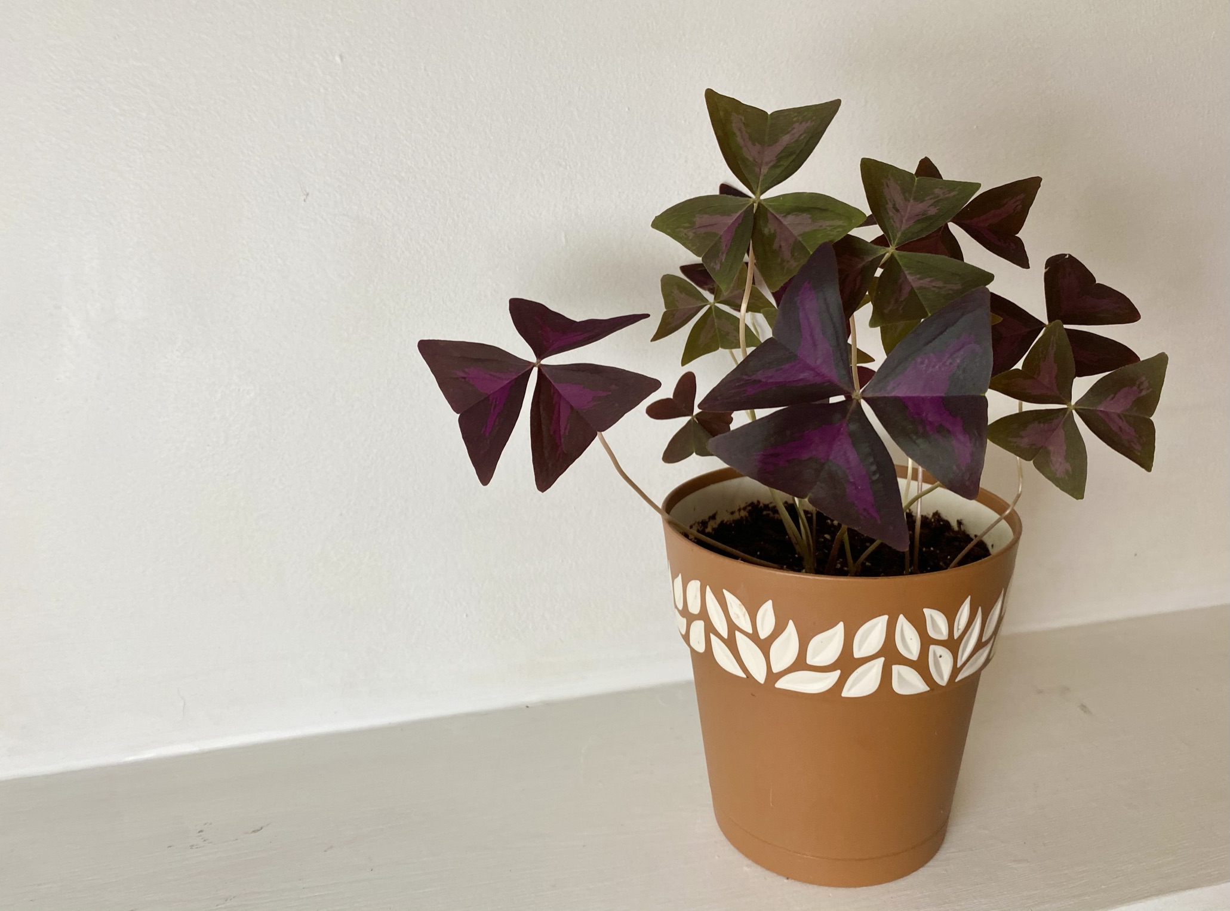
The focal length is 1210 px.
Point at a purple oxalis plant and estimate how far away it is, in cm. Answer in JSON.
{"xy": [812, 342], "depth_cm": 39.6}
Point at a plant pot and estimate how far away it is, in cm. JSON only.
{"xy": [834, 690], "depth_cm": 44.3}
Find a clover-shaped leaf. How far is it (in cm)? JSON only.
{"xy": [844, 427], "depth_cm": 38.6}
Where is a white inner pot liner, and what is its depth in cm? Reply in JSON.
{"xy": [756, 491], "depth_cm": 53.6}
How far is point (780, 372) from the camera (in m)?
0.40
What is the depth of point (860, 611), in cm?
43.0
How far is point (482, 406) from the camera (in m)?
0.43
